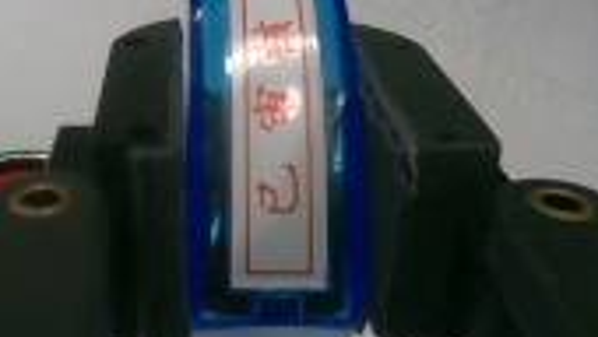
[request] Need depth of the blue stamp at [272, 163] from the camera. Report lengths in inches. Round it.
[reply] Estimated at 4 in.
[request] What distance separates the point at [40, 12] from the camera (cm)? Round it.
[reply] Depth: 25 cm.
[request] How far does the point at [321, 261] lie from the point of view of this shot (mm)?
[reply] The point at [321, 261] sits about 95 mm away.
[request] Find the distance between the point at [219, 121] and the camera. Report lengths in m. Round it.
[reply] The depth is 0.09 m.
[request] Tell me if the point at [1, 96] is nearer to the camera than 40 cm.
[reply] Yes
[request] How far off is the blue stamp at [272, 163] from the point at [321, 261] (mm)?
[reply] About 14 mm, straight-line.
